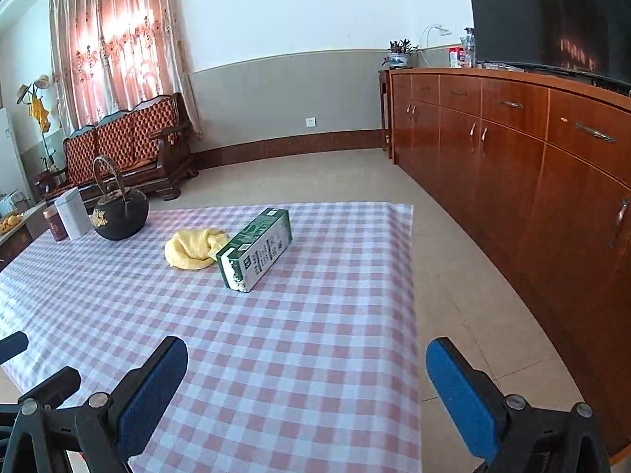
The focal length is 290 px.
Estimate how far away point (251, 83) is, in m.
2.221
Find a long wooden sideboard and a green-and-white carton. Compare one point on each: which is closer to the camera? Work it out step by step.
Long wooden sideboard: pixel (529, 141), depth ≈ 65.4 cm
Green-and-white carton: pixel (246, 257), depth ≈ 34.0 cm
Compare the depths: 34.0 < 65.4
Closer to the camera: green-and-white carton
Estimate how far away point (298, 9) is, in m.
1.843
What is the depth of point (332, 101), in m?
2.333
